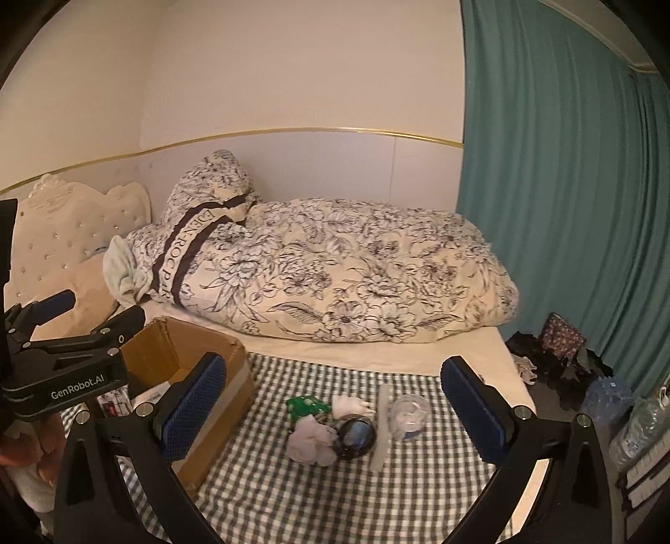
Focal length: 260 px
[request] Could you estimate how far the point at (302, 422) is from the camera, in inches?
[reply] It's about 15.6 inches away.
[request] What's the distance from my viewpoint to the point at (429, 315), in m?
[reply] The depth is 0.624 metres.
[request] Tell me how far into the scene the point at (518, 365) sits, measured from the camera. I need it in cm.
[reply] I'd say 122.8 centimetres.
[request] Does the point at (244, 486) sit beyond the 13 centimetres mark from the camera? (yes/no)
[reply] Yes.
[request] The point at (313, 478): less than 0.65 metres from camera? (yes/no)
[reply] Yes.
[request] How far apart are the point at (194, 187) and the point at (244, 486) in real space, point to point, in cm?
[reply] Just about 97.2 centimetres.
